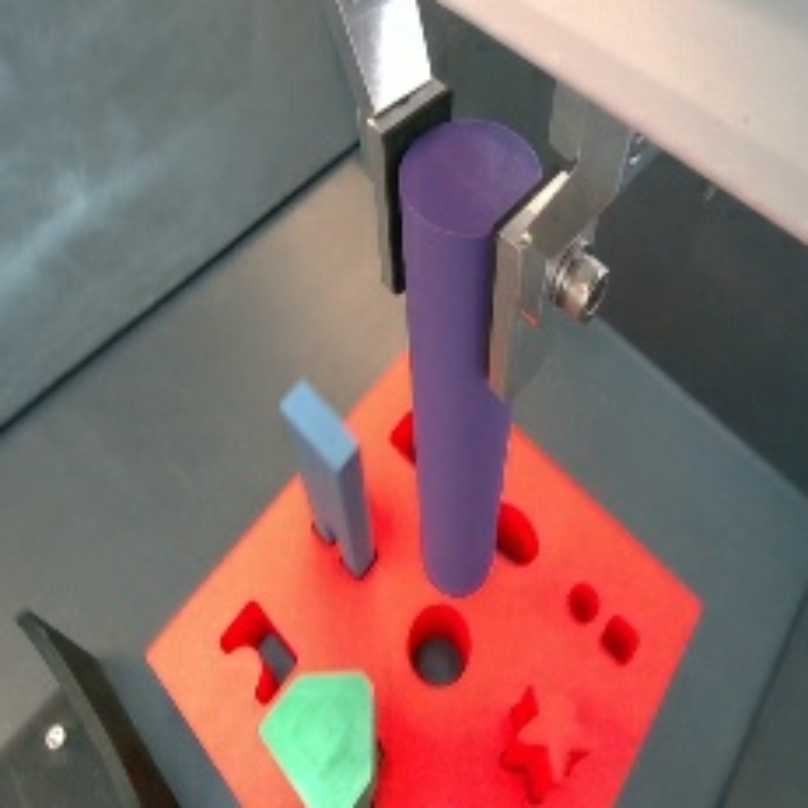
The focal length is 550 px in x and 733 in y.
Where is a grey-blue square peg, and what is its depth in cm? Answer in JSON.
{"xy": [334, 477], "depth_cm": 25.0}
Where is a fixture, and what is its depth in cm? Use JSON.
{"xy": [92, 778], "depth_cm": 31.6}
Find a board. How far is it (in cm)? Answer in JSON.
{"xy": [648, 687], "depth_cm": 30.6}
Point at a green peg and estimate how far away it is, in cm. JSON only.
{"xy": [323, 743], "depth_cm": 19.6}
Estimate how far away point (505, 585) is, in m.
0.33
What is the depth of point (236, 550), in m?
0.33
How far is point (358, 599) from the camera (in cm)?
32.2
